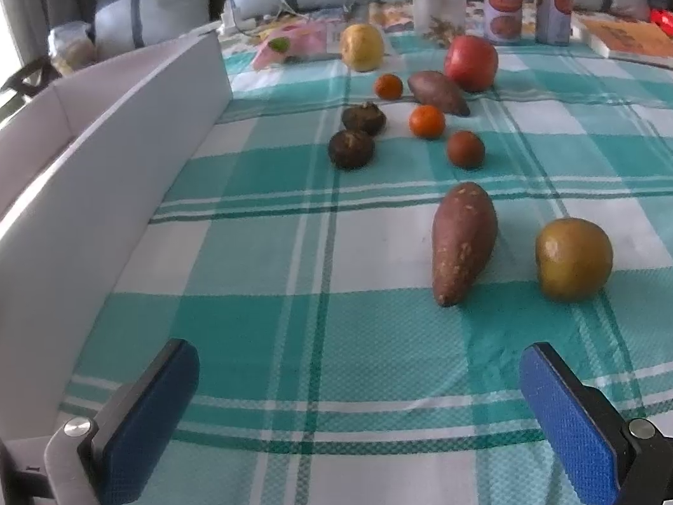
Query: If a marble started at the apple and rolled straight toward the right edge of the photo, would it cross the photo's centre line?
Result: No.
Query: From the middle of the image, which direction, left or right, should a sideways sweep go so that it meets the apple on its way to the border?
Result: Right.
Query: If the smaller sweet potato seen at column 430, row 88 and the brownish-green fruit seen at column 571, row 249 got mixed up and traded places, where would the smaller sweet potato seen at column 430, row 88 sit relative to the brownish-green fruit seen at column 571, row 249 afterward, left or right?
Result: Right.
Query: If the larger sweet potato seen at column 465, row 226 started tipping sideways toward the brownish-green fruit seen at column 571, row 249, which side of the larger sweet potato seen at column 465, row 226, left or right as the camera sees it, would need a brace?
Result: Right.
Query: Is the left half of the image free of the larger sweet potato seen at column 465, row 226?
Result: Yes.
